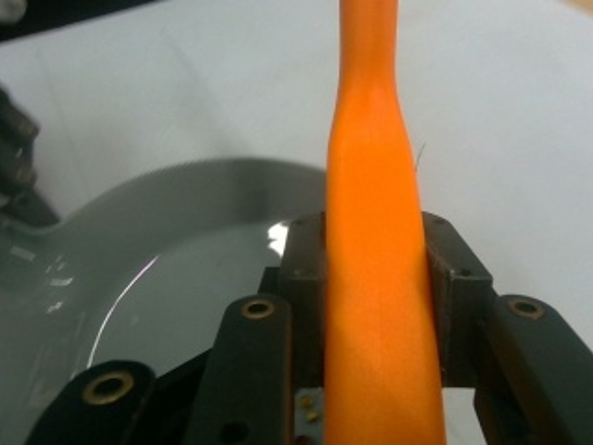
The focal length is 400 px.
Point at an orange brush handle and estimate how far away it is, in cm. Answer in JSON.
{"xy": [382, 384], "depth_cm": 7.2}
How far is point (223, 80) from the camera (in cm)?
28.2
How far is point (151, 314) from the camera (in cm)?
18.3
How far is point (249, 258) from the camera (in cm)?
19.9
